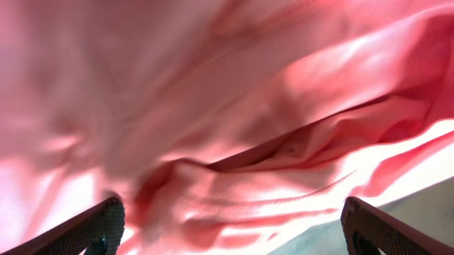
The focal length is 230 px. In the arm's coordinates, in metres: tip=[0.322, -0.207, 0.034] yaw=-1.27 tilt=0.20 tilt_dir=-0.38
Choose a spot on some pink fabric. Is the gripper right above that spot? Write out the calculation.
Pink fabric: at (149, 83)
Where the gripper would land: (220, 178)
Error right in the image ≈ -0.033 m
Error up in the image ≈ 0.048 m
Image right, in the arm's axes = (cos(yaw), sin(yaw)) = (cos(-1.27), sin(-1.27)) = (0.296, -0.955)
Image up, in the arm's axes = (-sin(yaw), cos(yaw)) = (0.955, 0.296)
Move = error right × image right + error up × image up = -0.033 × (0.296, -0.955) + 0.048 × (0.955, 0.296) = (0.036, 0.046) m
Goal = tip + move = (0.322, -0.207) + (0.036, 0.046) = (0.358, -0.161) m
Length of the move = √(0.036² + 0.046²) = 0.058 m
Lined up (within 0.02 m)? 0.058 ≥ 0.02, so no
